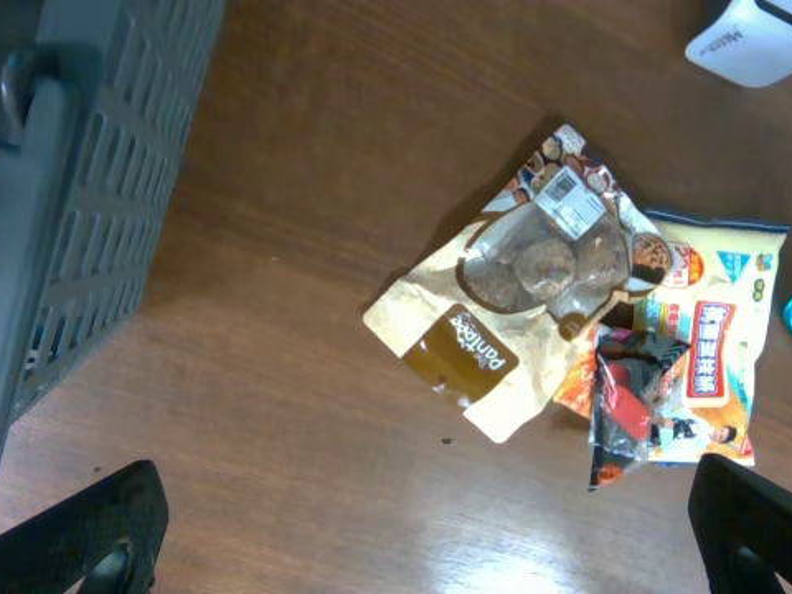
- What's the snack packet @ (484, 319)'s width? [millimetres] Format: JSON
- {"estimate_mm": 138}
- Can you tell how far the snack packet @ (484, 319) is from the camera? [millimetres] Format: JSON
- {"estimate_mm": 417}
